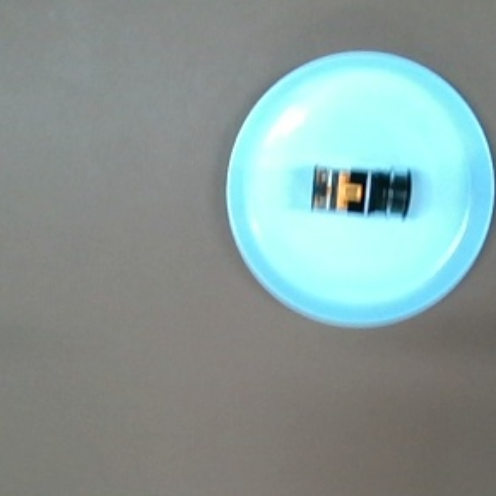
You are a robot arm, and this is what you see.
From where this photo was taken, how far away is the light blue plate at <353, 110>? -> Around 45.3 centimetres.
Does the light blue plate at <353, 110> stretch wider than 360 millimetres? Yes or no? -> no
